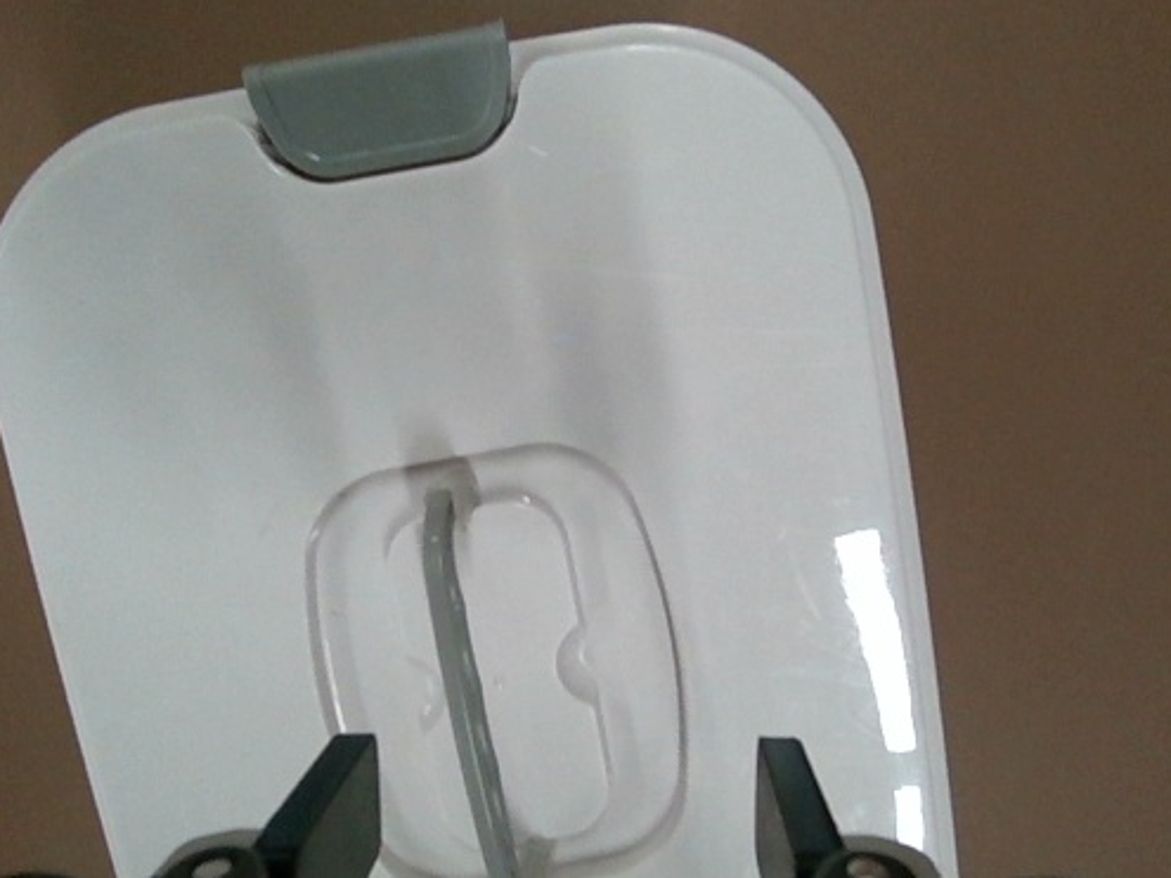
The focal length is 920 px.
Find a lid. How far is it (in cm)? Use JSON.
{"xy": [516, 431], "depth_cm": 23.6}
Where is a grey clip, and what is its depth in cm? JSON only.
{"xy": [422, 100], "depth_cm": 22.0}
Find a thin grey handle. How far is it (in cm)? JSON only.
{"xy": [512, 874], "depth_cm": 22.7}
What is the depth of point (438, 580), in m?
0.21
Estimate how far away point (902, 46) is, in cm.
38.1
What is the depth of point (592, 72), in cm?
22.4
